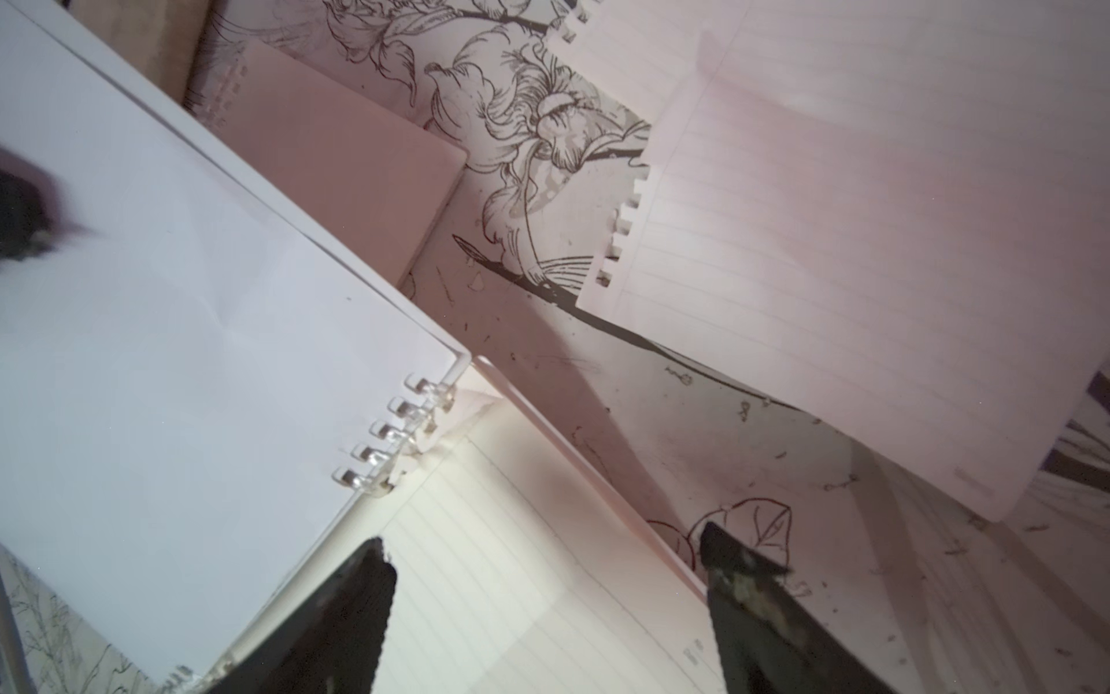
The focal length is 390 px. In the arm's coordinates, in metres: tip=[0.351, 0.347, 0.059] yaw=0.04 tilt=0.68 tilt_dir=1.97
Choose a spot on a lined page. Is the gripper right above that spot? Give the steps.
Lined page: at (861, 244)
Where the gripper would land: (584, 512)
Error right in the image ≈ 0.093 m
Error up in the image ≈ 0.083 m
Image right, in the arm's axes = (cos(yaw), sin(yaw)) = (cos(0.04), sin(0.04)) = (0.999, 0.040)
Image up, in the arm's axes = (-sin(yaw), cos(yaw)) = (-0.040, 0.999)
Move = error right × image right + error up × image up = 0.093 × (0.999, 0.040) + 0.083 × (-0.040, 0.999) = (0.090, 0.087) m
Target = tip + move = (0.351, 0.347) + (0.090, 0.087) = (0.441, 0.434) m
Distance to move = √(0.090² + 0.087²) = 0.125 m
Lined up (within 0.02 m)? 0.125 ≥ 0.02, so no
